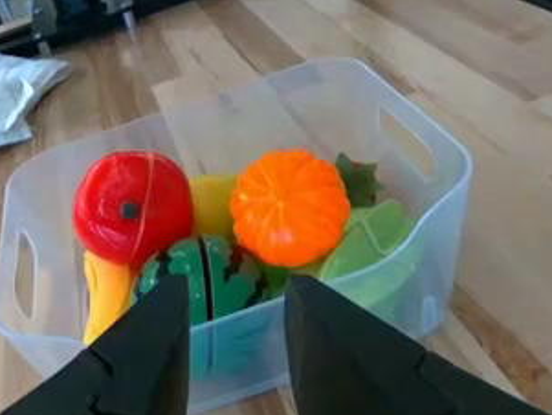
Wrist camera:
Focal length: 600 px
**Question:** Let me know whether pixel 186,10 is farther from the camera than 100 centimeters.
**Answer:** no

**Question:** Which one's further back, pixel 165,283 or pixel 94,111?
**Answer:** pixel 94,111

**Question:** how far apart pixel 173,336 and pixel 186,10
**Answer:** 67.9 centimeters

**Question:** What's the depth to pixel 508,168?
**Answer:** 36.3 centimeters

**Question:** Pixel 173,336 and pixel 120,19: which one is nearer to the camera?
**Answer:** pixel 173,336

